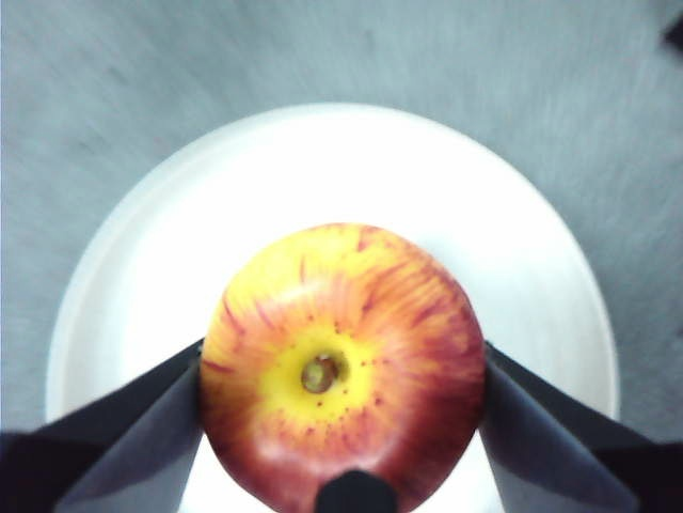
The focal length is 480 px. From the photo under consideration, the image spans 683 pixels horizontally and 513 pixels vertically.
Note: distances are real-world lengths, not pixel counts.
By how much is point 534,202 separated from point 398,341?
0.395 ft

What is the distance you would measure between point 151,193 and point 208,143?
0.031m

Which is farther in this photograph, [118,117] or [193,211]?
[118,117]

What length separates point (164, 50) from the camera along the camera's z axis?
230 millimetres

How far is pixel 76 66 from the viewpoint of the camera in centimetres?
22.8

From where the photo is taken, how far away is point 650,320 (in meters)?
0.203

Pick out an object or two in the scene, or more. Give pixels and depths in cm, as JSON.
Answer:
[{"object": "apple", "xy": [342, 370], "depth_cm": 10.3}, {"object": "plate", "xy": [319, 182], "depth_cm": 20.9}]

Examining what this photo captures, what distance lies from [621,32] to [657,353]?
0.501ft

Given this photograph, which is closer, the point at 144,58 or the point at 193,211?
the point at 193,211

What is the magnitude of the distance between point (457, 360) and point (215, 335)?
53 mm

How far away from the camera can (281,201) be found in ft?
0.679

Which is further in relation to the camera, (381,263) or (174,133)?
(174,133)

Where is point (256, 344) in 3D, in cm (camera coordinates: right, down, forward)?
(-2.0, 1.9, 10.2)

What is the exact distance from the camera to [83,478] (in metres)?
0.071

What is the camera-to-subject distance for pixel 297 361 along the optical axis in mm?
102

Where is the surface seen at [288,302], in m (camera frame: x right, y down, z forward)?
(-0.013, 0.010, 0.102)

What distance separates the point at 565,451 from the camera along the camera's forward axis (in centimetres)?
8.6

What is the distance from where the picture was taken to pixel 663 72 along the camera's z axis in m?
0.229
